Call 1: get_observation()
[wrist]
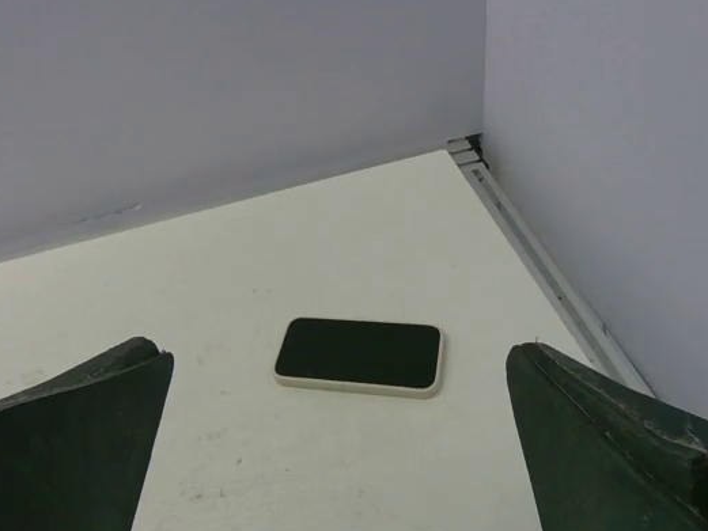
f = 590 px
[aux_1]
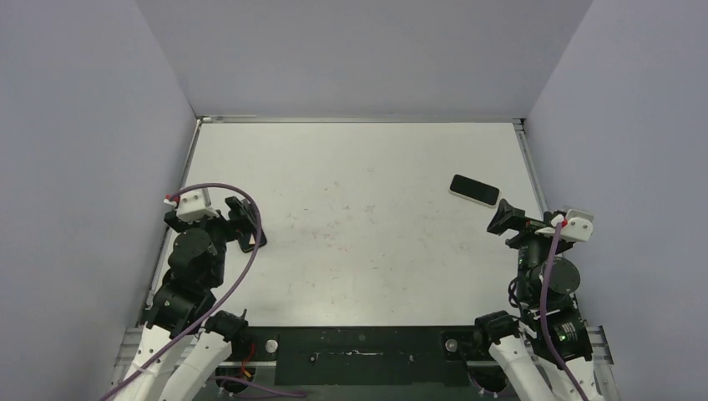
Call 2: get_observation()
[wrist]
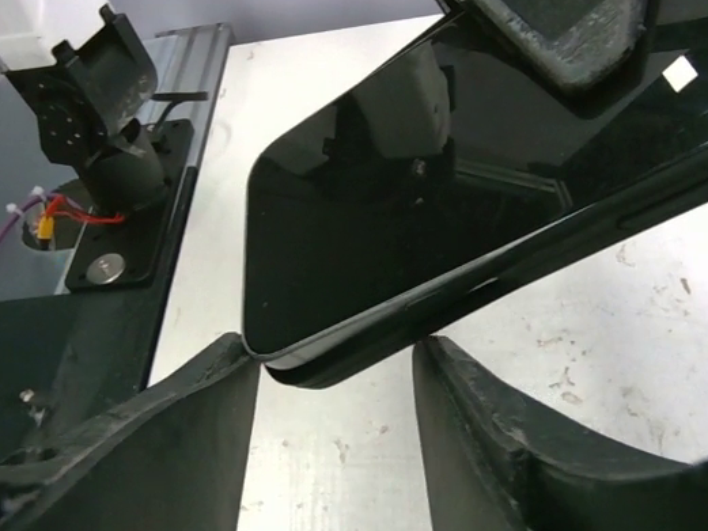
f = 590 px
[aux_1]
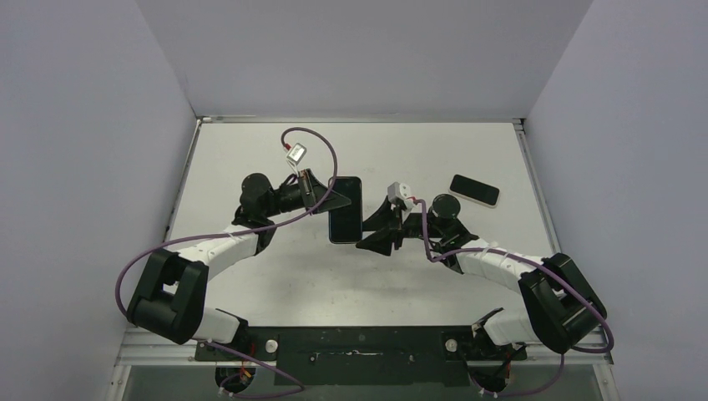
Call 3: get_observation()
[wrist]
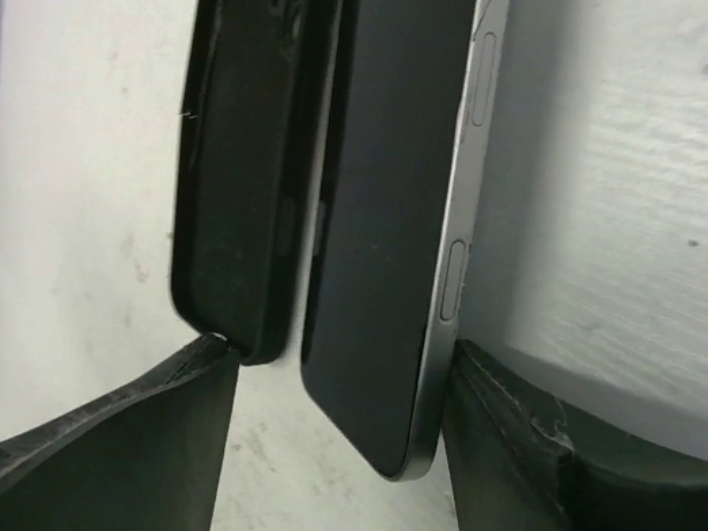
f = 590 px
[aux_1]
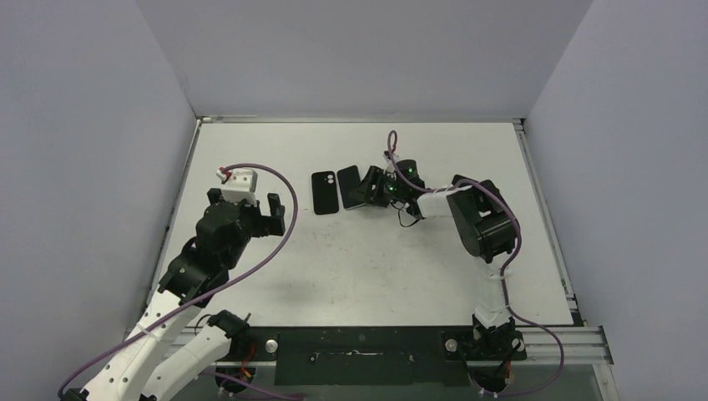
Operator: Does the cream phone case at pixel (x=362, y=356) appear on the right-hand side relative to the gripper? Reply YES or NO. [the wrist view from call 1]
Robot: YES
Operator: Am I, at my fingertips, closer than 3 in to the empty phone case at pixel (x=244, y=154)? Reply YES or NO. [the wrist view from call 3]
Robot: NO
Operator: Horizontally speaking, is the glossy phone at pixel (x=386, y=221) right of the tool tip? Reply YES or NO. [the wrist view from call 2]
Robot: YES
